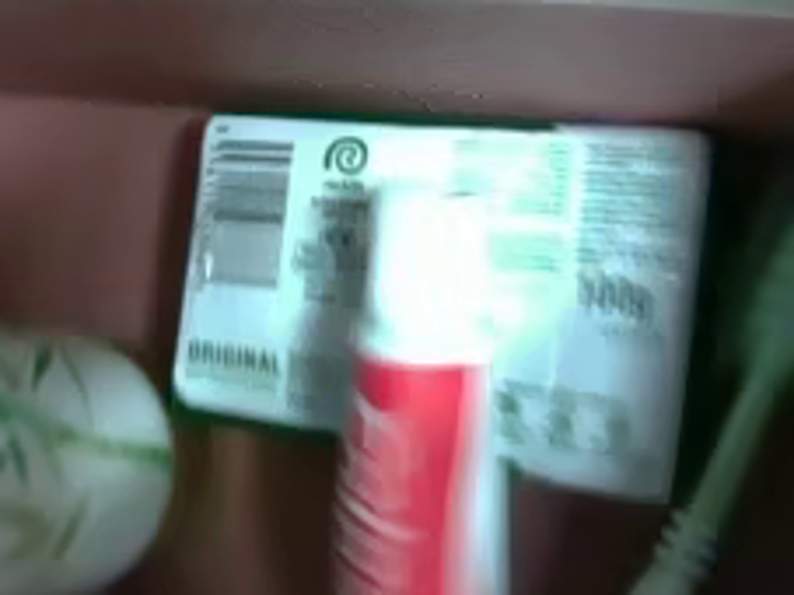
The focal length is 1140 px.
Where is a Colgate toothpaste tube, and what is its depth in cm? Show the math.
Pixel: (421, 467)
Edge pixels: (337, 554), (501, 554)
Size in pixels = 501 - 337 = 164 px
Real size: about 2.4 cm
Depth = focal length * real size / size in pixels = 1140 * 2.4 / 164 = 16.7 cm
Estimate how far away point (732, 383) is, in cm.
17.3
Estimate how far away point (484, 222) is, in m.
0.180
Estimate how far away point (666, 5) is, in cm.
11.9
